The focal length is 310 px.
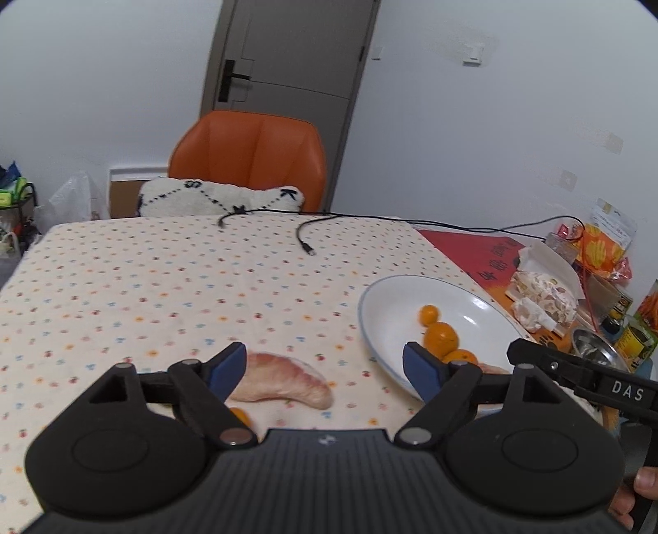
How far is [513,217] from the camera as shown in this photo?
0.849m

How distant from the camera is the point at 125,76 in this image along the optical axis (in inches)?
40.30

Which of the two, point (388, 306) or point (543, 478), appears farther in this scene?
point (388, 306)

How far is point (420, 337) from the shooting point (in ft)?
1.056

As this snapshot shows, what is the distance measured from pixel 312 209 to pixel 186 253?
505 mm

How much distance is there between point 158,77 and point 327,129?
100.1cm

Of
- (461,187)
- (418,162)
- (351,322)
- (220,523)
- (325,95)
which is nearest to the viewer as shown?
(220,523)

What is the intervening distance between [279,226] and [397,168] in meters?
1.027

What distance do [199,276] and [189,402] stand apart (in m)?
0.290

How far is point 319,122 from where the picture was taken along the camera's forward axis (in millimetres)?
1600

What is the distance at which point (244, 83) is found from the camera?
1.310 metres

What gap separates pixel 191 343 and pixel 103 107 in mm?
1566

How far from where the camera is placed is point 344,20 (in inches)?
50.36

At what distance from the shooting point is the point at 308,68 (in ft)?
4.569

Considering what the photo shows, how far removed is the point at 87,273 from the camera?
286mm

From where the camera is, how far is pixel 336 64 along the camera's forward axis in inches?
56.29

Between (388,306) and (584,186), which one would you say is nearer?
(388,306)

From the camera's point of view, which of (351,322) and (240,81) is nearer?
(351,322)

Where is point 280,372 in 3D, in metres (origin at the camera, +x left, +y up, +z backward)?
(0.037, -0.076, -0.229)

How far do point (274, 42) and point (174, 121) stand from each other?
26.05 inches

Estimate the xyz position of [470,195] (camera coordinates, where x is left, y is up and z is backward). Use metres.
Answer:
(-0.514, 0.286, -0.998)

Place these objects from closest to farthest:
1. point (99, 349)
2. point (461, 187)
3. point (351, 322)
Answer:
point (99, 349) → point (351, 322) → point (461, 187)

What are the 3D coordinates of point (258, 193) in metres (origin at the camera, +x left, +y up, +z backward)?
(0.192, 0.224, -0.810)
